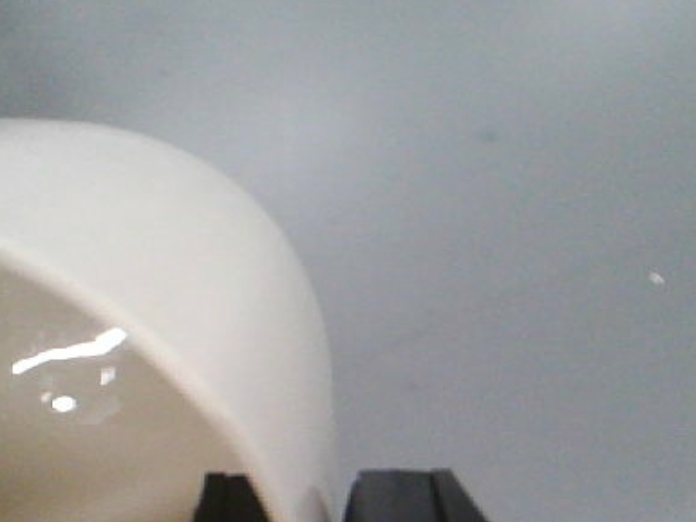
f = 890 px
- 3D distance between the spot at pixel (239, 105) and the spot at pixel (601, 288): 2.0 ft
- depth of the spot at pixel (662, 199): 4.3 ft
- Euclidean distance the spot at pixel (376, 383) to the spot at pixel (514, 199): 1.1 ft
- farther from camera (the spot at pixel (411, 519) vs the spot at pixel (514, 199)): The spot at pixel (514, 199)
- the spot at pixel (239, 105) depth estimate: 4.5 ft
